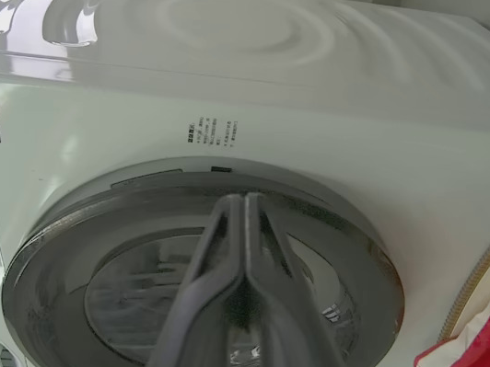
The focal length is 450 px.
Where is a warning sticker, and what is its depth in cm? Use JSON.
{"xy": [212, 130], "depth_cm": 42.6}
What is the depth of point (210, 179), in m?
0.414
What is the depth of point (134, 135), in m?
0.430
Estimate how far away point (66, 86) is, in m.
0.406
